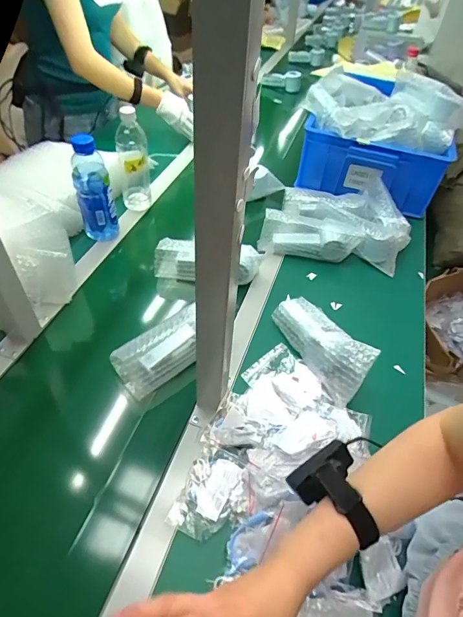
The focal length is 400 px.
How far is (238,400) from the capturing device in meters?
0.604

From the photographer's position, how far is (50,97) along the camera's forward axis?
1.065 meters

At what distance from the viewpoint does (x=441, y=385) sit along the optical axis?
45.88 inches

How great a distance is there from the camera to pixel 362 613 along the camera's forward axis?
437 mm

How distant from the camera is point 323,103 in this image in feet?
2.994

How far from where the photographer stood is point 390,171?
0.905 meters

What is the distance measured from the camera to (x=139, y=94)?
1.053 metres

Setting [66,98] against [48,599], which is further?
[66,98]

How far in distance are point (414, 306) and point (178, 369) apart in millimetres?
494

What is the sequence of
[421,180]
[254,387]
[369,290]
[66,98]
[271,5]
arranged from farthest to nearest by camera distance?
[271,5] > [66,98] > [421,180] > [369,290] > [254,387]

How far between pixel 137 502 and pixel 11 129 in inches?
46.04

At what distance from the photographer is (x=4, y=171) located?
825 mm

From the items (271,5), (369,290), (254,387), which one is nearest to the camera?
(254,387)

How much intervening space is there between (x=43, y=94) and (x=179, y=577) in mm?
1161

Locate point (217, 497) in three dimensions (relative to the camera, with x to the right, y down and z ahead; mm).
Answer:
(-18, 240, 505)

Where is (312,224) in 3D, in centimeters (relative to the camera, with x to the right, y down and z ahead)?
(16.4, -17.1, 80.9)

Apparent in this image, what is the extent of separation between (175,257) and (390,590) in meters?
0.596

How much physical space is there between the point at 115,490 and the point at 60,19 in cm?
122.3

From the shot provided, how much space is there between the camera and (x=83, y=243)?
851 mm

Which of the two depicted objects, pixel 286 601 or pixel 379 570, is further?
pixel 379 570

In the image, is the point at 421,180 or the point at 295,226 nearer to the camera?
the point at 295,226

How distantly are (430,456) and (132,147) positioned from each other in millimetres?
804

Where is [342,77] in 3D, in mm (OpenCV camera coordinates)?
(271, -563, 968)
